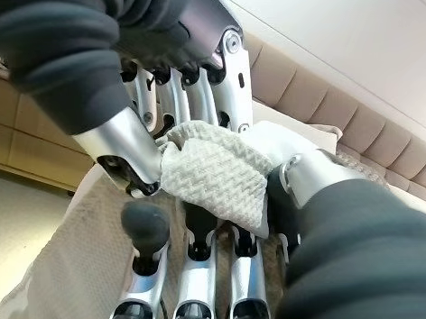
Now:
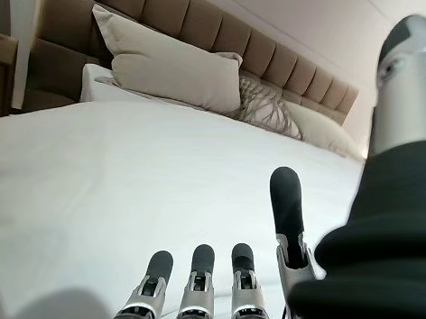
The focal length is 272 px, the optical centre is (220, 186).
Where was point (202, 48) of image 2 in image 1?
[298, 119]
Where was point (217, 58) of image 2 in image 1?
[312, 129]
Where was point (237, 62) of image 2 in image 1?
[336, 136]
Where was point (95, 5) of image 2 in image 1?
hidden
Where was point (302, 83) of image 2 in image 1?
[414, 166]
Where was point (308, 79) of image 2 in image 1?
[421, 163]
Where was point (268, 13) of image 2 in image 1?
[381, 87]
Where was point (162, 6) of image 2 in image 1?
[263, 76]
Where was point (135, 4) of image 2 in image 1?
hidden
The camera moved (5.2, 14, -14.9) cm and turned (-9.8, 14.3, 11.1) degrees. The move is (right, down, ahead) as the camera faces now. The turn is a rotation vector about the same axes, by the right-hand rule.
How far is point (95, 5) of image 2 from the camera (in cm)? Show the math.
Same point in image 1: hidden, so can't triangulate
Depth by eye ≈ 108.5 cm
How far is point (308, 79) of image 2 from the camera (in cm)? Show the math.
Same point in image 1: (421, 163)
Lens distortion: small
Corrected for the turn = (421, 163) rotated by (9.8, -14.3, -11.1) degrees = (325, 92)
Parallax in x = 325 − 308 = 17 px
Pixels from centre = 325 − 220 = 105 px
Depth = (focal length × move right − pixels from centre × move ahead) ÷ parallax = (272 × 5.2 − 105 × (-14.9)) ÷ 17 = (1414.4 − (-1564.5)) ÷ 17 = 2978.9 ÷ 17 = 175.2 cm
